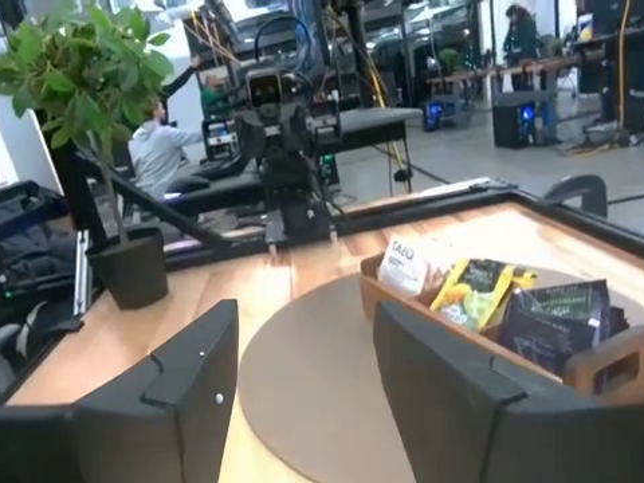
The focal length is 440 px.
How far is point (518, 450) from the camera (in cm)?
5.6
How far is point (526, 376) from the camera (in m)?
0.07
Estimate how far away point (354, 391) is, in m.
0.37
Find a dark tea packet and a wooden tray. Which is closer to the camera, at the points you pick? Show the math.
Dark tea packet: at (556, 317), depth: about 29.4 cm
Wooden tray: at (627, 353), depth: about 26.5 cm
Comparison: 26.5 < 29.4
Closer: wooden tray
